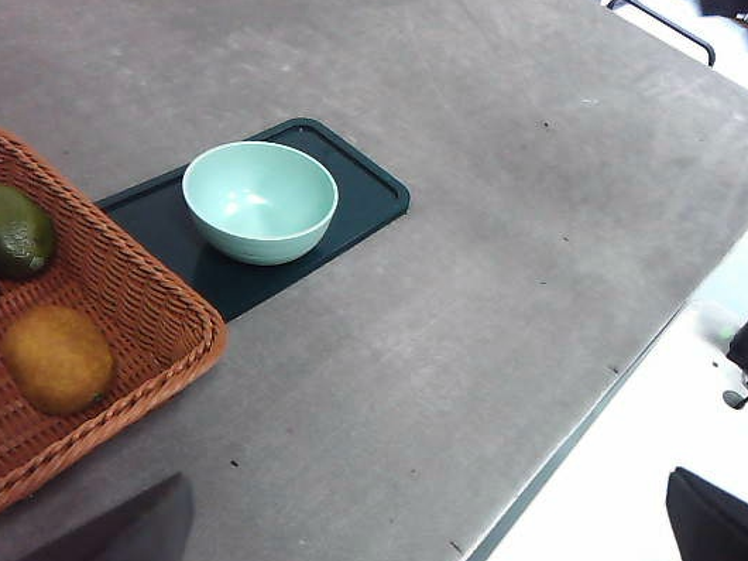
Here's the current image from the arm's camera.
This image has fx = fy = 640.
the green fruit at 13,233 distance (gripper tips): 439 millimeters
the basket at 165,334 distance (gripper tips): 371 millimeters
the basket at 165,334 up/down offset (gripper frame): 84 millimeters down
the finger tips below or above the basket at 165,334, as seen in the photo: below
